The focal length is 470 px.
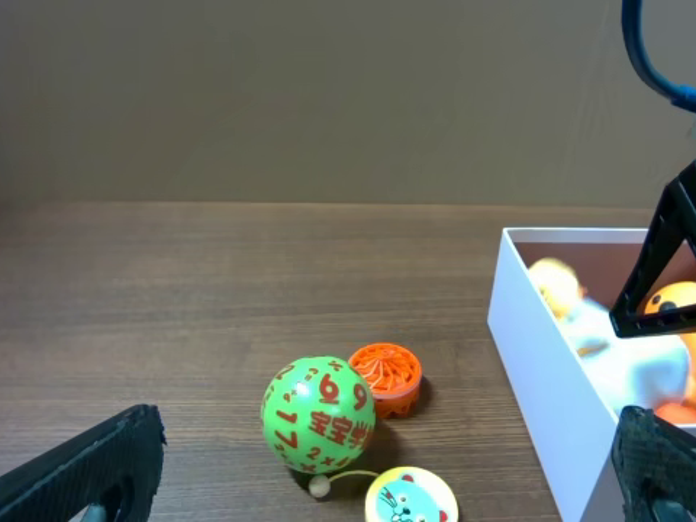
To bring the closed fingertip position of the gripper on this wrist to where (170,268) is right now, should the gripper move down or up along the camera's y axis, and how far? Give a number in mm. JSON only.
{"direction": "up", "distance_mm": 26}

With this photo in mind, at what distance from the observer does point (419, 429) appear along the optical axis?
307 mm

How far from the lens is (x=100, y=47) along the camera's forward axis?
1.823 ft

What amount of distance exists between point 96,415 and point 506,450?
0.888 ft

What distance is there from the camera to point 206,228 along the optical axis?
22.47 inches

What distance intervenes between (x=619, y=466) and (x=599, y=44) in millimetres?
574

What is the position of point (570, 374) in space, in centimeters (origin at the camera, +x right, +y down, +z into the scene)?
(11.9, 6.1, 24.1)

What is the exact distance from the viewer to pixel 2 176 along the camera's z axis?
0.64 meters

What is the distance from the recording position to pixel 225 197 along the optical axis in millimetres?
642

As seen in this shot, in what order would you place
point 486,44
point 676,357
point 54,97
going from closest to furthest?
1. point 676,357
2. point 486,44
3. point 54,97

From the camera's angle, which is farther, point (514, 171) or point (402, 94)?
point (514, 171)

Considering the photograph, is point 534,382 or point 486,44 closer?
point 534,382

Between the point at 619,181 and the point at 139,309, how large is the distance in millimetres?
594

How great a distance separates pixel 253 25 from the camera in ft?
1.75

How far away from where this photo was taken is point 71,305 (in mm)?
439

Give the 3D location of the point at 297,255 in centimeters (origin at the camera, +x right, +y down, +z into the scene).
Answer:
(-5.2, -0.5, 50.9)

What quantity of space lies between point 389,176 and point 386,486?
1.401 feet

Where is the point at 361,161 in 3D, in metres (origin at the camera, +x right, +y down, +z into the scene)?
(0.019, -0.128, 0.608)

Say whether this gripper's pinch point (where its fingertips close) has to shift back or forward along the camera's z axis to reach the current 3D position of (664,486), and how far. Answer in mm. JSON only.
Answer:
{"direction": "back", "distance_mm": 21}

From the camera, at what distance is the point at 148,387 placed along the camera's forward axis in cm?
34.7

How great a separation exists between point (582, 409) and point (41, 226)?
0.60 m

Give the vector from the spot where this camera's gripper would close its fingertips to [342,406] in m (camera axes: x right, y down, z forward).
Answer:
(-0.010, 0.044, 0.160)

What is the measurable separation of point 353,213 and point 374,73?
170mm

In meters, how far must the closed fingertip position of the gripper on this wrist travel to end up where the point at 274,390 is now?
0.18

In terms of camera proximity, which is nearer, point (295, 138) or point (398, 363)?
point (398, 363)

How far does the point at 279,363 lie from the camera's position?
1.205ft

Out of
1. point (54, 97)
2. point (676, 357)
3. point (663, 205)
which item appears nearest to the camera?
point (663, 205)
